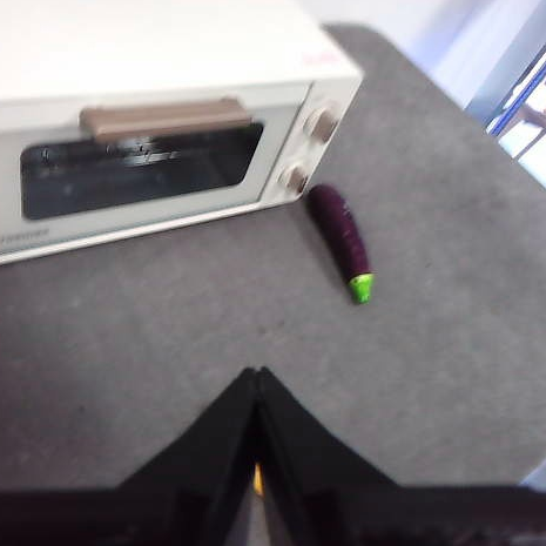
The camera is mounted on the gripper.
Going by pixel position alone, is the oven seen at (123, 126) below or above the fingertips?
Above
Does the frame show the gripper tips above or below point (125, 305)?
Below
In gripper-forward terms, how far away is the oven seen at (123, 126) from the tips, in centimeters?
28.4 cm
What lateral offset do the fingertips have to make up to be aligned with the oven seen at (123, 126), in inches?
Left 3.7 in
